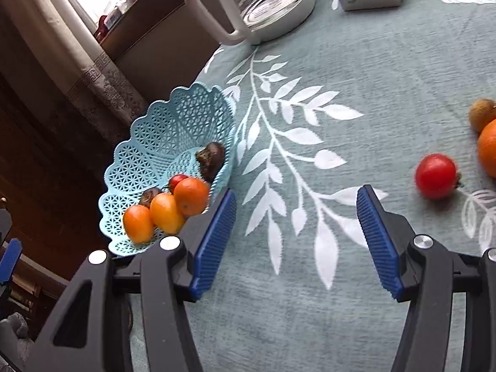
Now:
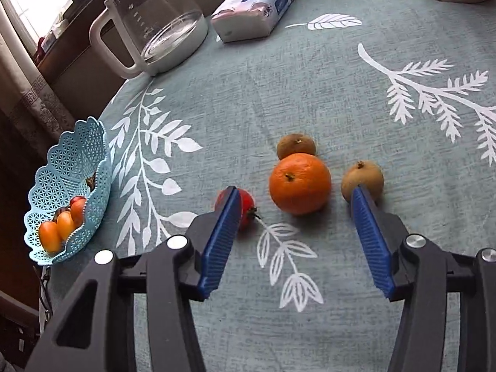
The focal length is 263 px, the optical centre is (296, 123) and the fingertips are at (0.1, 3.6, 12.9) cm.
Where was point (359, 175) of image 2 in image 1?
out of view
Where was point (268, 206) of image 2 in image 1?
[466, 173]
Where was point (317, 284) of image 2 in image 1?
out of view
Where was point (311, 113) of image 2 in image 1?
[483, 82]
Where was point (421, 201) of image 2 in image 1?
out of view
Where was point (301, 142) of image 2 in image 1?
out of view
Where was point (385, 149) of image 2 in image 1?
out of view
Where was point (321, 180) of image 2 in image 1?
out of view
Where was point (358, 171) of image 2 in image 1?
out of view
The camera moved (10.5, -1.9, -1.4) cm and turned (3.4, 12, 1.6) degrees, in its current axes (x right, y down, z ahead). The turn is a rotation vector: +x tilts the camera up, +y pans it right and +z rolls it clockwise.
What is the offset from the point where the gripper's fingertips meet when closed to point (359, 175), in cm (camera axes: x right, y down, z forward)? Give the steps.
In image 1: out of view, so can't triangulate
Depth by eye ≈ 15.0 cm
Right of the camera ≈ 3.7 cm
Down from the camera ≈ 3.1 cm
From the fingertips = (right, down, depth) − fingertips = (3.7, 3.1, 15.0) − (0.1, 3.6, 12.9) = (3.6, -0.5, 2.1) cm
Is that point where the fingertips would close? no
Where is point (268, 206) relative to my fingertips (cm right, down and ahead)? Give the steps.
In image 1: (466, 173)
Lens distortion: too large to triangulate
Depth by eye ≈ 18.5 cm
Right of the camera ≈ -2.1 cm
Down from the camera ≈ 6.0 cm
From the fingertips = (right, down, depth) − fingertips = (-2.1, 6.0, 18.5) − (0.1, 3.6, 12.9) = (-2.2, 2.4, 5.6) cm
Is that point where the fingertips would close? no
